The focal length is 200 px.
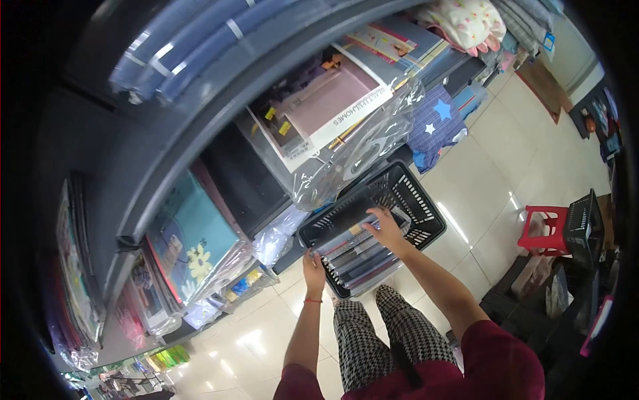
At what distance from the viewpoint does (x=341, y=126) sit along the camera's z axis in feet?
0.96

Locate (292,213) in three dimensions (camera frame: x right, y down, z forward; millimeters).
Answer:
(-89, 62, 731)

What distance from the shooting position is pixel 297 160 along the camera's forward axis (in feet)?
1.03

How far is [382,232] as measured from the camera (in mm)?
486

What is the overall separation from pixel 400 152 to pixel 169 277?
1.14m

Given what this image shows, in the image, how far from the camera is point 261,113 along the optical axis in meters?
0.33

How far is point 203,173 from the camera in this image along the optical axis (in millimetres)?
514

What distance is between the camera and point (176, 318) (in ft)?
1.45

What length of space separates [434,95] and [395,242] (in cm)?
53.7

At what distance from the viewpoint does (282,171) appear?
1.084 feet

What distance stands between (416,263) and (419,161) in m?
0.44

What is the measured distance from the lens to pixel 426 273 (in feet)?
1.22

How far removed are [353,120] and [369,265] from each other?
0.49m

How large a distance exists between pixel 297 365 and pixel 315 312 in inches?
6.08

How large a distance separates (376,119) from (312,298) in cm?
42.8

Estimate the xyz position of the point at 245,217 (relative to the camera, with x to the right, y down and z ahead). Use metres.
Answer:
(-0.184, 0.054, 0.501)

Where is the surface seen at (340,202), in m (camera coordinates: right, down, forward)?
(0.081, 0.020, 0.727)

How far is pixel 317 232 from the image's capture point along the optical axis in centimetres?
76.2
